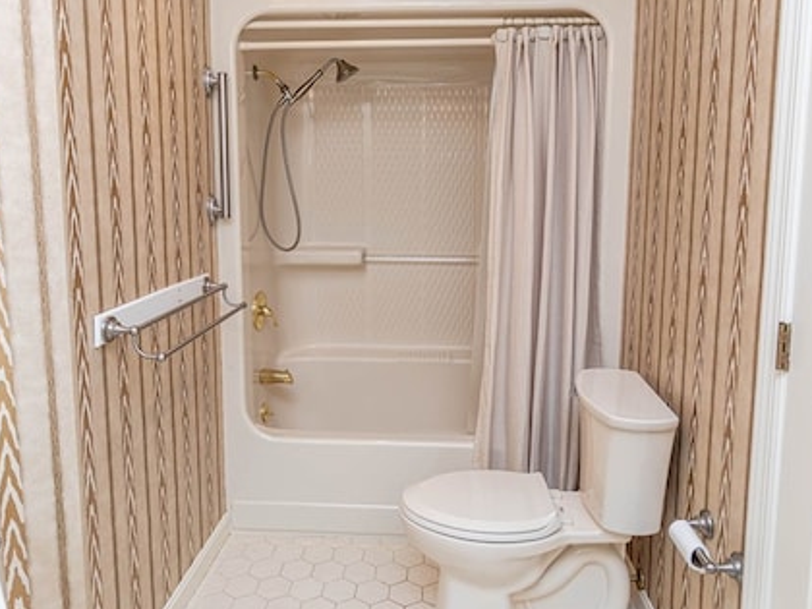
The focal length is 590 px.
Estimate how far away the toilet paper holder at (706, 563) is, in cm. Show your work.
Opposite edges: (688, 519), (739, 582)
Real size ≈ 16.8 cm
Size in the image = sqrt((739 - 688)^2 + (582 - 519)^2) = 81 px
Depth = focal length * real size / size in the image = 590 * 16.8 / 81 = 122.4 cm
